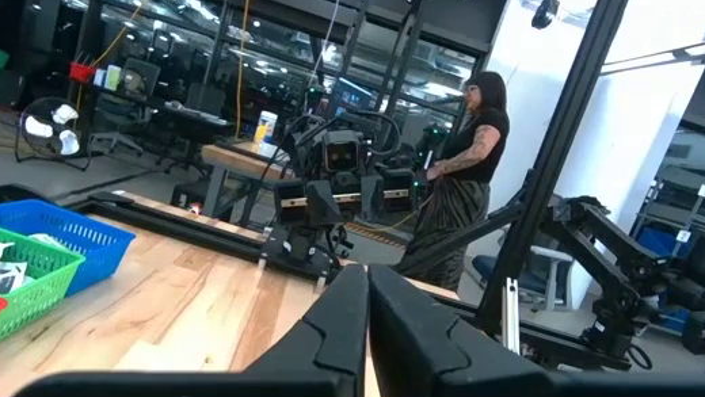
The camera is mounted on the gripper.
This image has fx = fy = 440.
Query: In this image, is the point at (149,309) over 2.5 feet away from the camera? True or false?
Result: false
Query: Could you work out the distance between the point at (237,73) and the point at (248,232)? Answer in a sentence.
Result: The 3D distance between the point at (237,73) and the point at (248,232) comes to 12.1 feet.
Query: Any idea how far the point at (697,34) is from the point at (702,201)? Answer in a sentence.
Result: In the real scene, the point at (697,34) and the point at (702,201) are separated by 6.0 feet, point to point.
